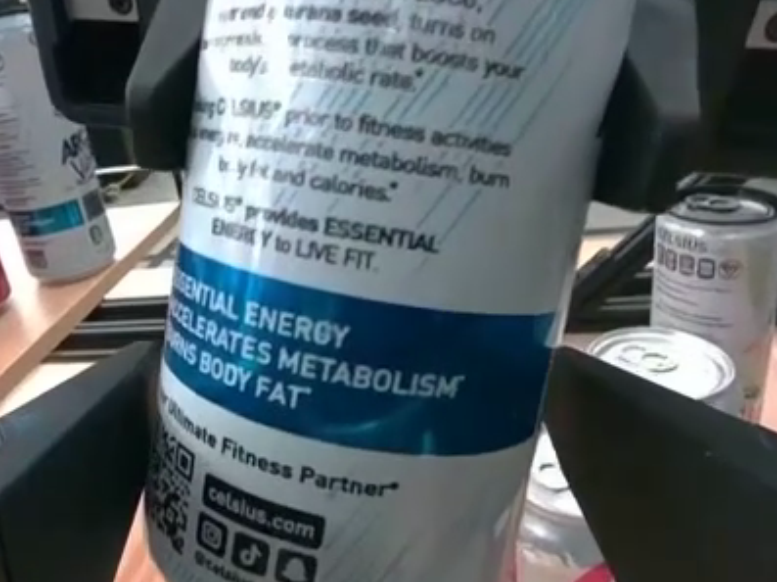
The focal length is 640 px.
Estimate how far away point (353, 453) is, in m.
0.07
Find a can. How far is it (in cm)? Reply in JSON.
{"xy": [378, 238], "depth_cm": 6.6}
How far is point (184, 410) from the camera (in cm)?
7.8
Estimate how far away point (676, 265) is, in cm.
32.4
